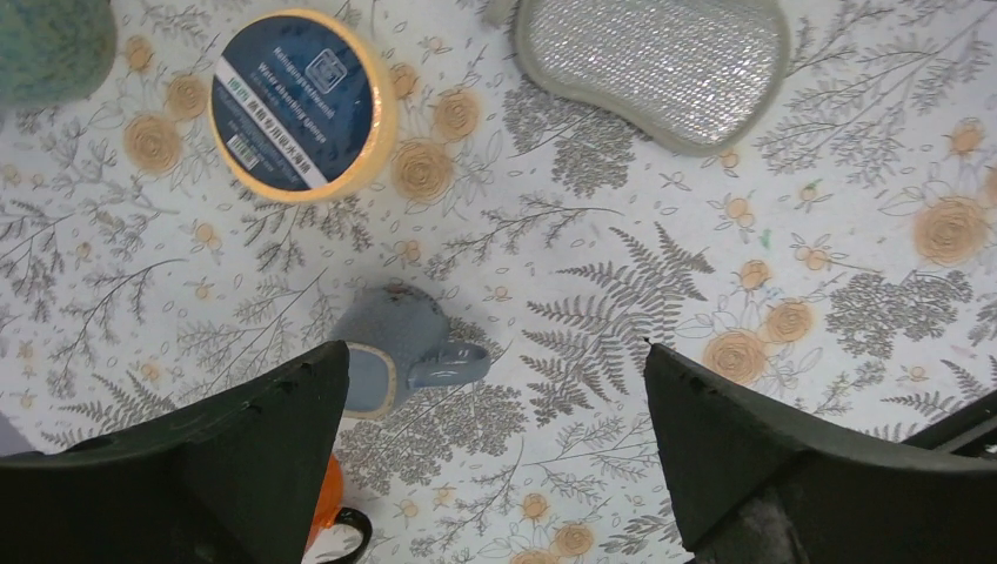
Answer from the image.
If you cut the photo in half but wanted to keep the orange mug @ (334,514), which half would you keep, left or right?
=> left
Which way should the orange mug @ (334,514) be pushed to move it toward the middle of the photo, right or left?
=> right
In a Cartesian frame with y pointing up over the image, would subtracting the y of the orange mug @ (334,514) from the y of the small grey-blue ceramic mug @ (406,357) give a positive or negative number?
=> positive
